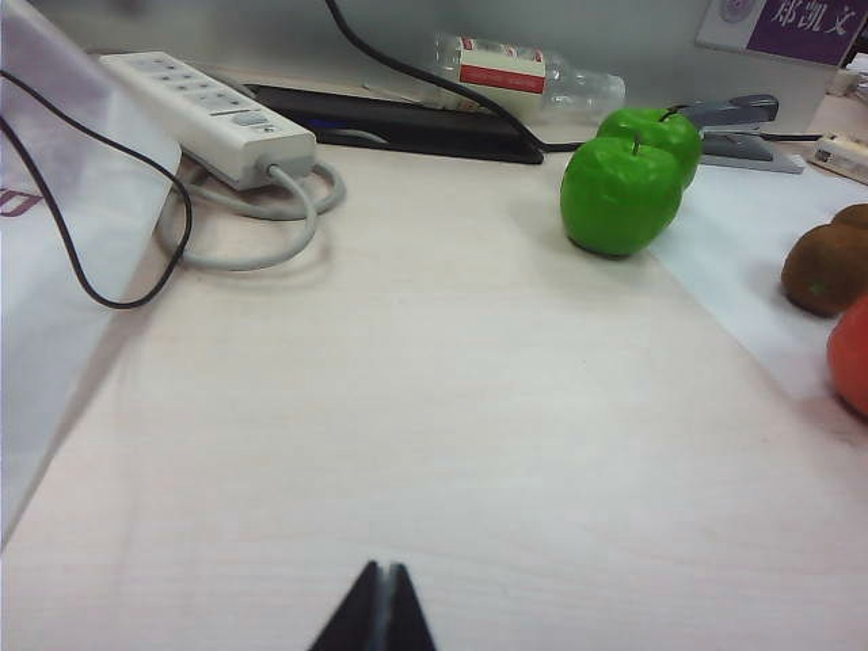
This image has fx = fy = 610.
If the robot visits the green apple @ (x=621, y=183) first and then the white power strip @ (x=221, y=128), which way does it travel between them, left or right?
left
A tool is carried from the green apple @ (x=621, y=183) straight over to the white power strip @ (x=221, y=128). Does it head right or left in the picture?
left
